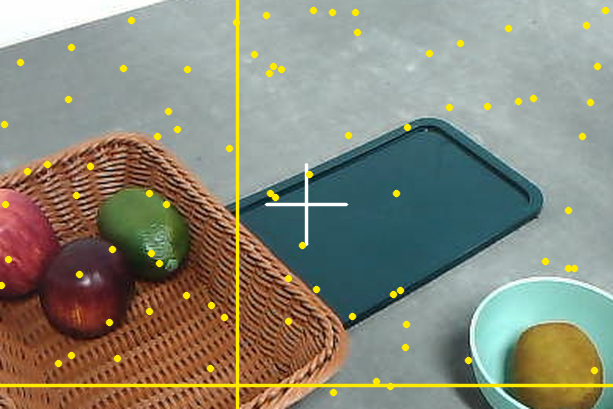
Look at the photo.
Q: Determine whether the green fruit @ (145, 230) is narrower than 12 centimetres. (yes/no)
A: yes
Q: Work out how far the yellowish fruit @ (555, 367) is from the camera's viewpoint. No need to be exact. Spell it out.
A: forty-six centimetres
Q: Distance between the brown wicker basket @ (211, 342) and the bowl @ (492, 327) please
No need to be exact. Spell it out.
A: twenty centimetres
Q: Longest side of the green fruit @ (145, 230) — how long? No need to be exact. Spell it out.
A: seven centimetres
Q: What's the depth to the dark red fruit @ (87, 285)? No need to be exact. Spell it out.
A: forty-seven centimetres
